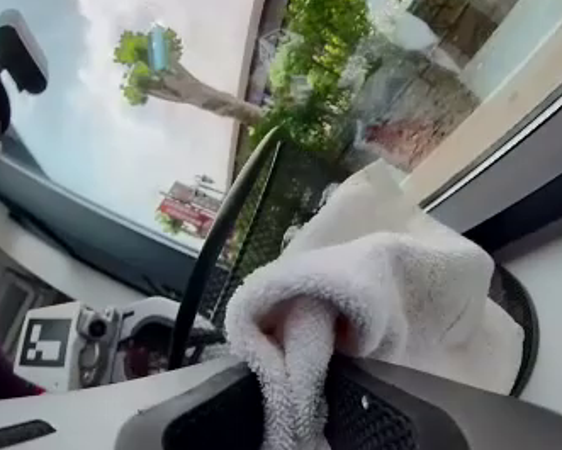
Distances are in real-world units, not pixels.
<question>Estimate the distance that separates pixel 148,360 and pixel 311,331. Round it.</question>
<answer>9 inches</answer>
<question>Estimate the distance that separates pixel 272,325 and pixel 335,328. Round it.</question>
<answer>1 inch</answer>
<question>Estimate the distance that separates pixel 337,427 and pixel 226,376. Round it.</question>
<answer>2 inches</answer>
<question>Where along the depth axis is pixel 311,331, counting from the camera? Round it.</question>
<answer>3 inches</answer>
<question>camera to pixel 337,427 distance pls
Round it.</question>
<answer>3 inches</answer>
